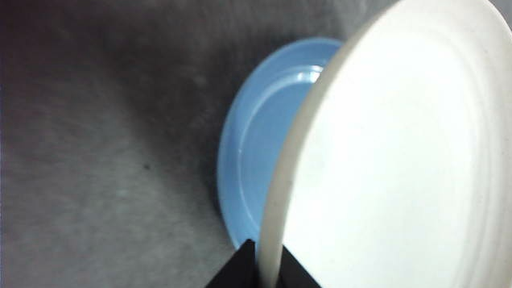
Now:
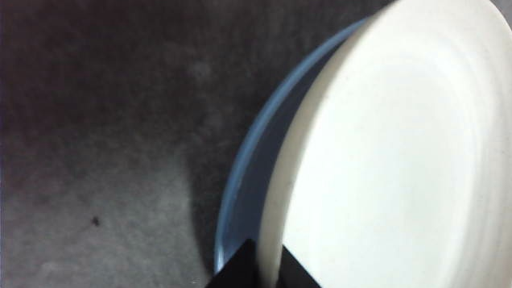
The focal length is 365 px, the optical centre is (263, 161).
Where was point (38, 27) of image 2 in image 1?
[117, 59]
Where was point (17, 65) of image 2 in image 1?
[108, 78]
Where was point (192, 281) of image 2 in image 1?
[205, 214]
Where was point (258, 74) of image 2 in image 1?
[233, 83]
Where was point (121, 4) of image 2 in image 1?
[157, 47]
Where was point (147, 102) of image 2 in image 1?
[172, 98]
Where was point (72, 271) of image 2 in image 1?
[135, 197]
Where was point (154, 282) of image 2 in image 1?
[182, 211]
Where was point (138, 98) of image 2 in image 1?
[168, 96]
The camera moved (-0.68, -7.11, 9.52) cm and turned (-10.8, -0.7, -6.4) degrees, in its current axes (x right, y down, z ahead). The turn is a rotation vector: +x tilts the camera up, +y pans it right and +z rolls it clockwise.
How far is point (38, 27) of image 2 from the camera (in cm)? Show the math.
Match in image 1: (117, 59)
Lens distortion: small
Without the rotation = (117, 59) rotated by (10.8, 0.7, 6.4) degrees = (128, -37)
Parallax in x = 128 − 38 = 90 px
Pixels from centre = 128 − 263 = -135 px
Depth = (focal length × move right − pixels from centre × move ahead) ÷ parallax = (365 × (-0.68) − (-135) × 9.52) ÷ 90 = (-248.2 − (-1285.2)) ÷ 90 = 1037 ÷ 90 = 11.5 cm
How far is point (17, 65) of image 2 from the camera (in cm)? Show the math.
Match in image 1: (108, 78)
Lens distortion: small
Without the rotation = (108, 78) rotated by (10.8, 0.7, 6.4) degrees = (118, -16)
Parallax in x = 118 − 17 = 101 px
Pixels from centre = 118 − 263 = -145 px
Depth = (focal length × move right − pixels from centre × move ahead) ÷ parallax = (365 × (-0.68) − (-145) × 9.52) ÷ 101 = (-248.2 − (-1380.4)) ÷ 101 = 1132.2 ÷ 101 = 11.2 cm
